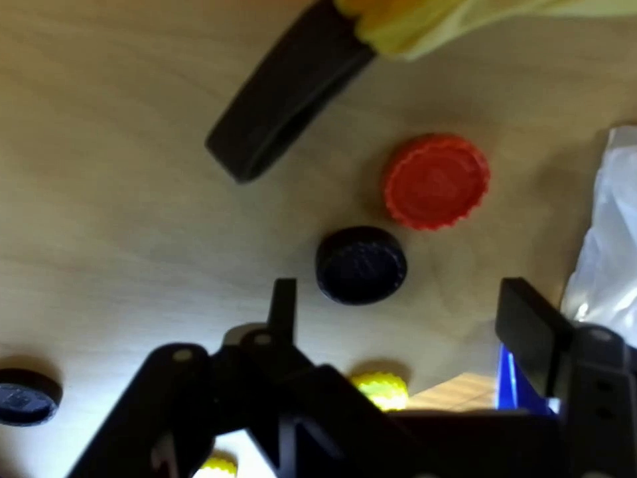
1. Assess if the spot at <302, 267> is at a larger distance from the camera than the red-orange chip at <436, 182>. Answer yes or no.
yes
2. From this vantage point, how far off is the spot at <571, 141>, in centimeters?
14.7
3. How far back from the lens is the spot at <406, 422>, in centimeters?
9.3
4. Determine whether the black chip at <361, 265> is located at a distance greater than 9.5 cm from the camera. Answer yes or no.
yes
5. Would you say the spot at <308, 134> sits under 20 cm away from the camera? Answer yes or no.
yes
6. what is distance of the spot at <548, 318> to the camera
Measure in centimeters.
13.3
